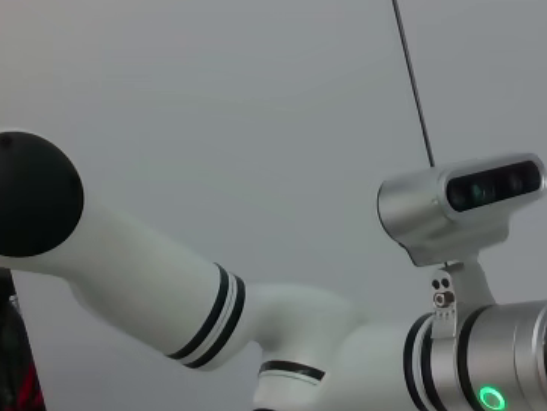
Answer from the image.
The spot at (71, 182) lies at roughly 47 centimetres from the camera.
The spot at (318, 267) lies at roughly 83 centimetres from the camera.
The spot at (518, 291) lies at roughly 81 centimetres from the camera.
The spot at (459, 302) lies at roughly 48 centimetres from the camera.
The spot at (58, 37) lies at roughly 84 centimetres from the camera.
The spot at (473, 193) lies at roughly 46 centimetres from the camera.
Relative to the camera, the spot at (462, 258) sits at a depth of 49 centimetres.
